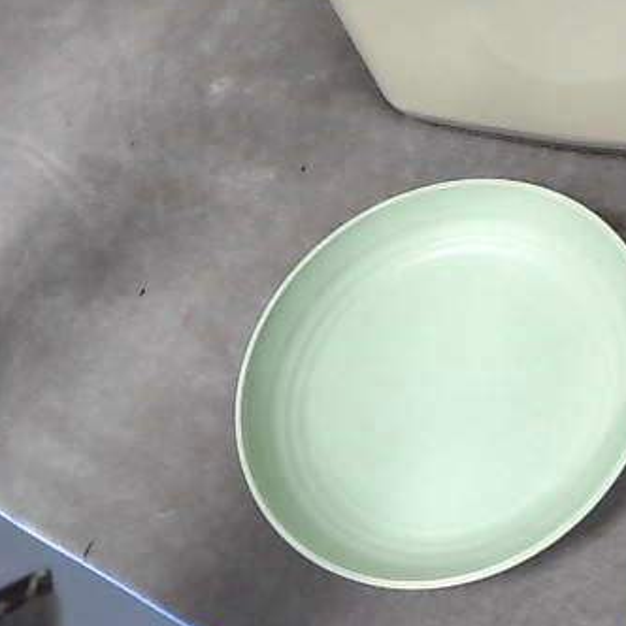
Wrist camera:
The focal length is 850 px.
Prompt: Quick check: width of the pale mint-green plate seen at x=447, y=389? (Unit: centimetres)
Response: Maybe 20 centimetres.

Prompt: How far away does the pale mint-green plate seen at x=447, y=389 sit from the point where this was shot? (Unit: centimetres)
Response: 40 centimetres from the camera.

